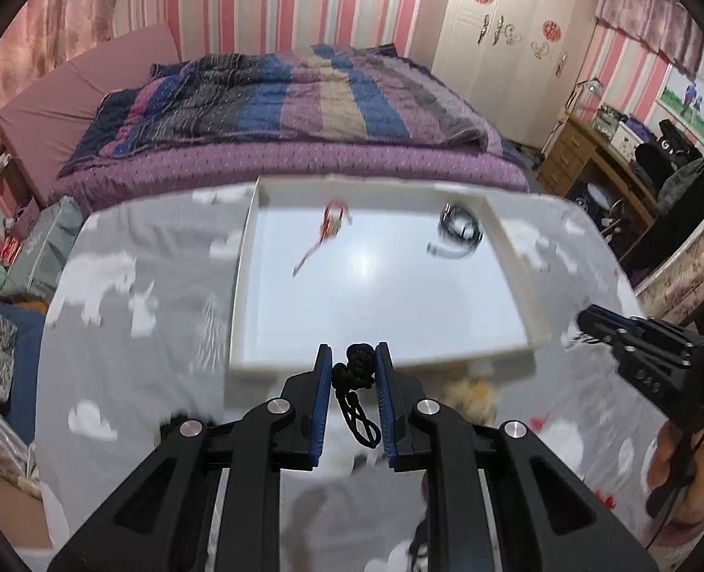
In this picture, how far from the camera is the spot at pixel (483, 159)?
104.6 cm
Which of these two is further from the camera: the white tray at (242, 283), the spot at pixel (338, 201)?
the spot at pixel (338, 201)
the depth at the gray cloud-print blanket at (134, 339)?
23.2 cm
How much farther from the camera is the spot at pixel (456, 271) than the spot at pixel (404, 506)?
14.8 cm
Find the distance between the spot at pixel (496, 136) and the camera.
109.6 cm
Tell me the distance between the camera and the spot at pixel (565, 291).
35.4 cm
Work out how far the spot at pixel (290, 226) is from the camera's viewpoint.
34.1 cm
